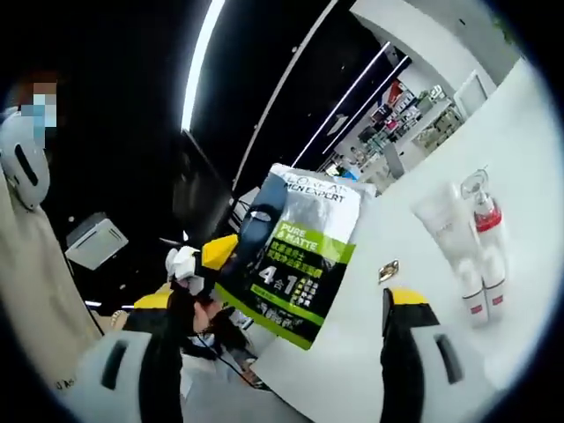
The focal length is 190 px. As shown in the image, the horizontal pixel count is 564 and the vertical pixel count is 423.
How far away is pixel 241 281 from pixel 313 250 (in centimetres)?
7.3

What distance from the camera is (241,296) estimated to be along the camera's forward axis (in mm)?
156

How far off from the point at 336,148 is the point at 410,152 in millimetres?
4065

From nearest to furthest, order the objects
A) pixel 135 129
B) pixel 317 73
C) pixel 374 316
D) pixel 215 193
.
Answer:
pixel 374 316 → pixel 215 193 → pixel 135 129 → pixel 317 73

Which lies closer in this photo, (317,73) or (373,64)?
(317,73)

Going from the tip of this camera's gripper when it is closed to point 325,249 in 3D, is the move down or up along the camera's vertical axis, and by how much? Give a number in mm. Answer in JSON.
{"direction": "up", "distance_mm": 23}

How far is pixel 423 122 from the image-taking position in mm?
1801

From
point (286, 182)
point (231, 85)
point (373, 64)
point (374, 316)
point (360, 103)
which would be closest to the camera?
point (286, 182)

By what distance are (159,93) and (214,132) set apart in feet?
4.09

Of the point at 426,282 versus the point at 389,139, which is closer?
the point at 426,282

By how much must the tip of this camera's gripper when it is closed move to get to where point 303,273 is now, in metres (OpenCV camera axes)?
(0.008, -0.004, 0.019)

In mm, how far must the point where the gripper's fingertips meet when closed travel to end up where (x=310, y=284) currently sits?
20

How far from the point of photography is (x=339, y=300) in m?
0.48

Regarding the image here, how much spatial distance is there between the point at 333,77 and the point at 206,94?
2746 mm

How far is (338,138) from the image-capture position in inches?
211.37

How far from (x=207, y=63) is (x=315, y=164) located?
16.260ft

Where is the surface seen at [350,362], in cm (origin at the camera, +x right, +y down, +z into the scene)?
(12.7, 27.3, 23.2)

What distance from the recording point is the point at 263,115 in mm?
2841

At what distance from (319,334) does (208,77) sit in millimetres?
2423

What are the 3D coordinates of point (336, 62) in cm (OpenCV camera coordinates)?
(110.1, -291.9, 262.9)

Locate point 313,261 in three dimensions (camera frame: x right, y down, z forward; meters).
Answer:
(0.028, 0.041, 0.148)

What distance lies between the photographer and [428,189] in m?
0.52

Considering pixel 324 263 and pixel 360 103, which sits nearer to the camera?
pixel 324 263

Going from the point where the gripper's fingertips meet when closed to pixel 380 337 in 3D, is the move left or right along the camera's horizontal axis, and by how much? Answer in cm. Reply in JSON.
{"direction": "right", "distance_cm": 16.8}

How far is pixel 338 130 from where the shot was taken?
5.28m

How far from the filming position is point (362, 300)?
38.6 centimetres

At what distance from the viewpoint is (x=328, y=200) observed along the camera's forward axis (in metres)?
0.16
